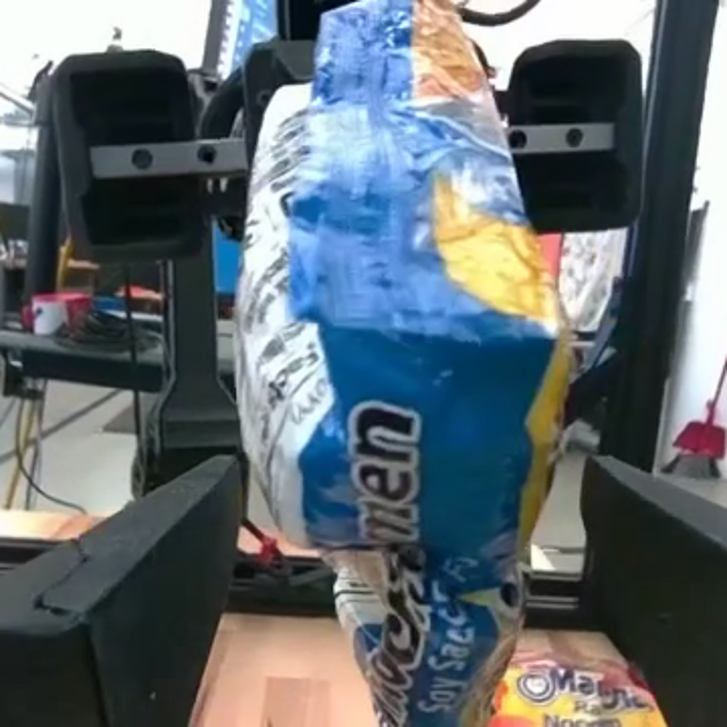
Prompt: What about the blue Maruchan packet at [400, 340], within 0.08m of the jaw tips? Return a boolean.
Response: true

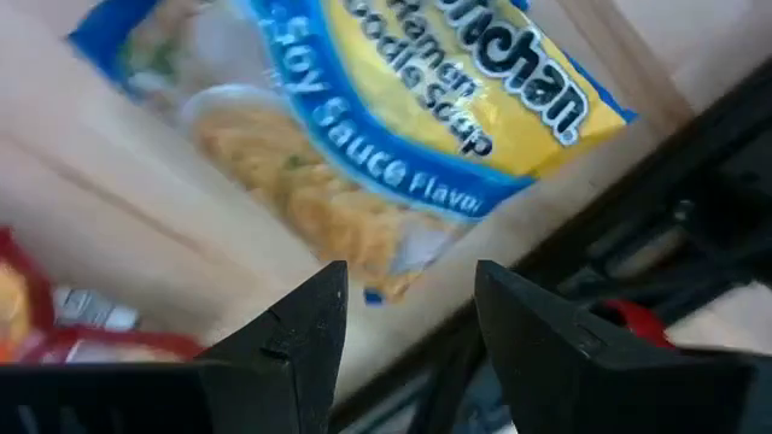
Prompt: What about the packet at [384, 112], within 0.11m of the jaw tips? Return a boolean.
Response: true

